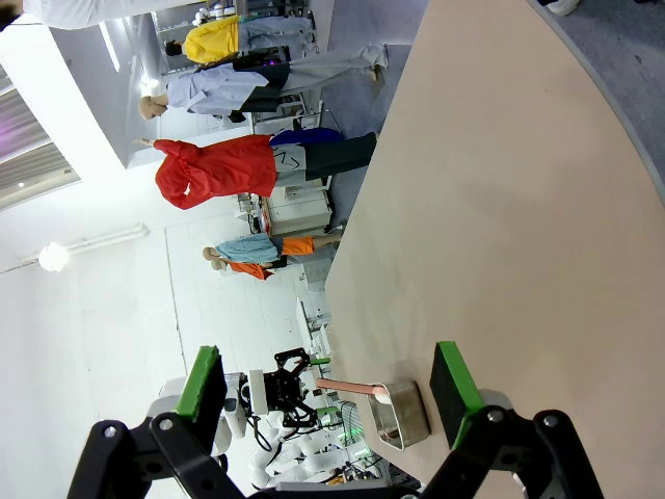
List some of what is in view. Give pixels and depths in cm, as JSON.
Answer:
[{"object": "pan", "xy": [399, 411], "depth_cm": 57.6}, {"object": "table", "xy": [499, 209], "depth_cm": 31.9}]

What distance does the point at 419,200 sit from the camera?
1.557 ft

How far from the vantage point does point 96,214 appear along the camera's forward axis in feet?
13.224

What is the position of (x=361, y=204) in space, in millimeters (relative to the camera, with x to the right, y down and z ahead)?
(52, -99, 722)

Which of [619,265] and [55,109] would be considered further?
[55,109]

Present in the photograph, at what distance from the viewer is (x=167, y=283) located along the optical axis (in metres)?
4.640

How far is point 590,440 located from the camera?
23.0 centimetres

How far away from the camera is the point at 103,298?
4317 mm

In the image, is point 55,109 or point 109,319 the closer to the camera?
point 55,109

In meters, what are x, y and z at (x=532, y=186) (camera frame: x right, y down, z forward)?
(0.158, -0.055, 0.270)

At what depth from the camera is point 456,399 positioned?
0.104m

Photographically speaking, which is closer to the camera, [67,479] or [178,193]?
[178,193]

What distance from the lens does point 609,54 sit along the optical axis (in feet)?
2.679

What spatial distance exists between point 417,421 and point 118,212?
15.126 feet

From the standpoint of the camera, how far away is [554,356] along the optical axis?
274mm

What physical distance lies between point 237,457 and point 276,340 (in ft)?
5.283

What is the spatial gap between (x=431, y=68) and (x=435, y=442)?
561 millimetres

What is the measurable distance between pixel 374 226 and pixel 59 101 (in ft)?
10.695
